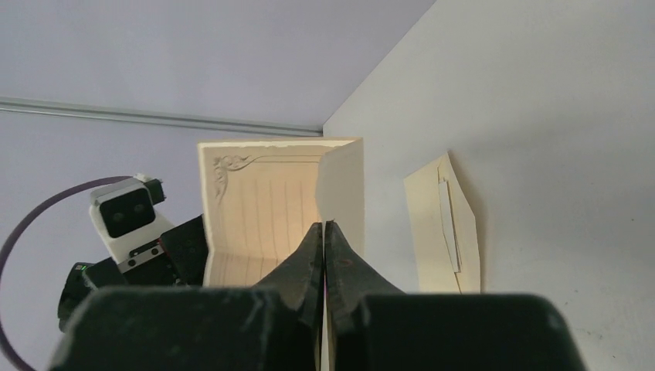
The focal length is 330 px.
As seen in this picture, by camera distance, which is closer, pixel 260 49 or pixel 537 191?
pixel 537 191

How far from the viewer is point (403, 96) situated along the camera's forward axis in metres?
0.598

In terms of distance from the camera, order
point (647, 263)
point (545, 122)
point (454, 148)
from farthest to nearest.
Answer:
1. point (454, 148)
2. point (545, 122)
3. point (647, 263)

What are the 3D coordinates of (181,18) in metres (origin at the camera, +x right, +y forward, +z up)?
(-0.243, 0.548, 0.284)

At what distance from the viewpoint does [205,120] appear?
3.073ft

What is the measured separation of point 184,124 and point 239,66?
0.320 metres

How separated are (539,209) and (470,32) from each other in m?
0.256

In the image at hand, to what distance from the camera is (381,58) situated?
0.671m

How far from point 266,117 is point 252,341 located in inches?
37.58

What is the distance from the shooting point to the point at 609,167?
0.281 m

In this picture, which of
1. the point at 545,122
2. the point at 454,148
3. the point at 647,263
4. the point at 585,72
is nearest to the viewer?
the point at 647,263

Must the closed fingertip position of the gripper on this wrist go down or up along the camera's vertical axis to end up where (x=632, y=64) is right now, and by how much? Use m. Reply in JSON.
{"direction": "up", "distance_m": 0.119}

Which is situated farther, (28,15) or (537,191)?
(28,15)

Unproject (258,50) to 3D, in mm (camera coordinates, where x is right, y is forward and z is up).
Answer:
(-133, 640, 267)

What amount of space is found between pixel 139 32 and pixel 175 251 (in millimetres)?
474

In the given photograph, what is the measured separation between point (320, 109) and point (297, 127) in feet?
0.460

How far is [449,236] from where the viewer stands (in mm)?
468

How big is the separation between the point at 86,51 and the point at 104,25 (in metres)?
0.106

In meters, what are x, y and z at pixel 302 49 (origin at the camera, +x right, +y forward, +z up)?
(-0.047, 0.640, 0.268)

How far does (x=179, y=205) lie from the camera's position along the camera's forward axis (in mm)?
895

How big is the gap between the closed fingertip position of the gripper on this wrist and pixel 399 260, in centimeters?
47.6

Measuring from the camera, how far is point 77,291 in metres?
0.303

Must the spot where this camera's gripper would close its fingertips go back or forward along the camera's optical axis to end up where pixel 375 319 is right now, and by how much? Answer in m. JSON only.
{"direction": "back", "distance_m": 0.119}

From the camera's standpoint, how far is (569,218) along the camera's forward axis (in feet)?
1.025

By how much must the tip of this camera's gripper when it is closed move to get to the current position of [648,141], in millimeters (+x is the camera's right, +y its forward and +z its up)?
(256, 108, 55)

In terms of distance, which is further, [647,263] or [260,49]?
[260,49]

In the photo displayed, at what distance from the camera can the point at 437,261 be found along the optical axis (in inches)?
19.34
